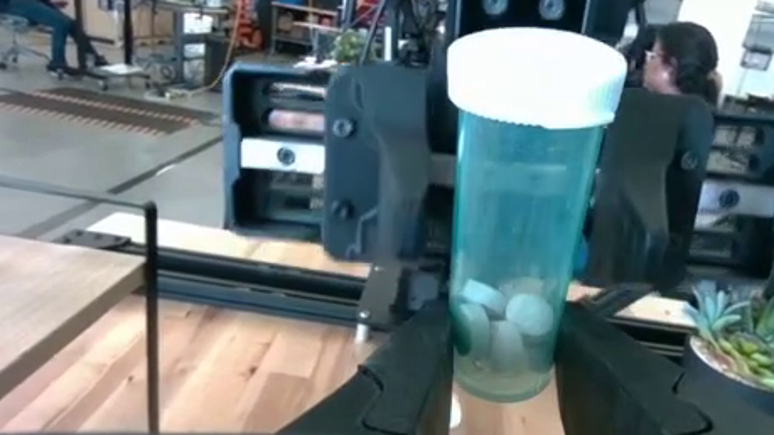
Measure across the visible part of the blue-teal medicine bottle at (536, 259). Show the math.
Actual span ≈ 6.5 cm
Endpoints: (536, 29), (536, 393)
Span in the image = 393 − 29 = 364 px
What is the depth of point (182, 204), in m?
2.87
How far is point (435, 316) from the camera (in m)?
0.10
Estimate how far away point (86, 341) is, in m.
0.45
